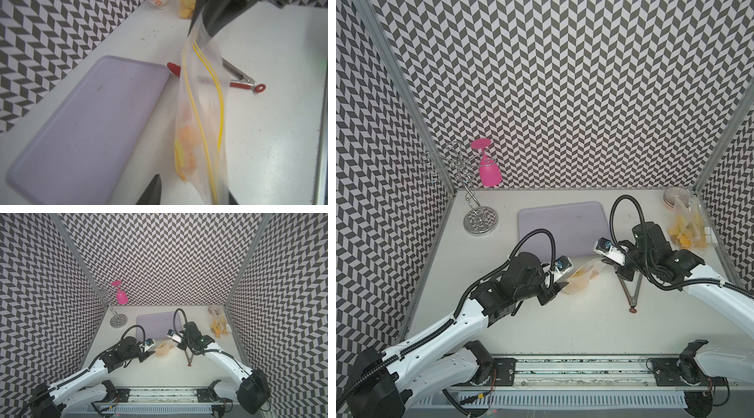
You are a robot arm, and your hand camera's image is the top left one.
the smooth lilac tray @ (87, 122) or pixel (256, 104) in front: pixel (256, 104)
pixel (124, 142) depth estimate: 11.6 inches
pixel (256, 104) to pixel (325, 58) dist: 8.3 inches
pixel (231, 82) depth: 11.0 inches
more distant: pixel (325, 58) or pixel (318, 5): pixel (318, 5)
